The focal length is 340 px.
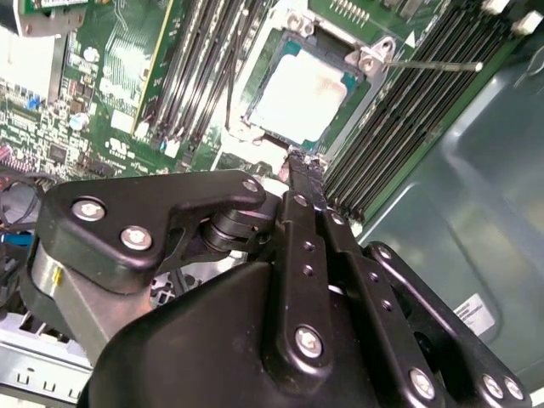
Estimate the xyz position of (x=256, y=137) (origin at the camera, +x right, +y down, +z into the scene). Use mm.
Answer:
(-9, -41, 214)

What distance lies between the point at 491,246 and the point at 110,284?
155mm

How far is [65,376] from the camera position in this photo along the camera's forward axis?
24.3 centimetres

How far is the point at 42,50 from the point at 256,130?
0.129m

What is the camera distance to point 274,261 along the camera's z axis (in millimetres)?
89

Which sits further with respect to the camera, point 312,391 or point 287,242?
point 287,242

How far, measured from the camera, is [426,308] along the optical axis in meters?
0.100

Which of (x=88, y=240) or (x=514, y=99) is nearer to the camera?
(x=88, y=240)

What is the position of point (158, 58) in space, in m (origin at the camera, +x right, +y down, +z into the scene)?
(-0.056, -0.072, 0.168)

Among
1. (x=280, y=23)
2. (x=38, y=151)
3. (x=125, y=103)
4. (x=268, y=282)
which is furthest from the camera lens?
(x=38, y=151)

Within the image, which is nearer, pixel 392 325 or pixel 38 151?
pixel 392 325

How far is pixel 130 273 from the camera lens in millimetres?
66

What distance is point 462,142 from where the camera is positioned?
0.199 meters

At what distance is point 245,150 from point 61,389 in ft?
0.748

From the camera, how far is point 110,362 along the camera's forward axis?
52 millimetres

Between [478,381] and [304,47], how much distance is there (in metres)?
0.167

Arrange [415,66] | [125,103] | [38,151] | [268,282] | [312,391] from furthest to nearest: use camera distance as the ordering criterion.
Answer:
[38,151] → [125,103] → [415,66] → [268,282] → [312,391]

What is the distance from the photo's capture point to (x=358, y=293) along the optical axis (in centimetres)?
8.7

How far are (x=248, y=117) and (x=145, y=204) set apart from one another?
13.7cm

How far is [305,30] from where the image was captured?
0.593ft

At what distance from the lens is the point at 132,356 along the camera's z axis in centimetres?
5.2

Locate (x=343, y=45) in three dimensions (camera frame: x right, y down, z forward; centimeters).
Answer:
(4.0, -8.6, 18.5)

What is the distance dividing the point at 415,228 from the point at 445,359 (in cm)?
12.4
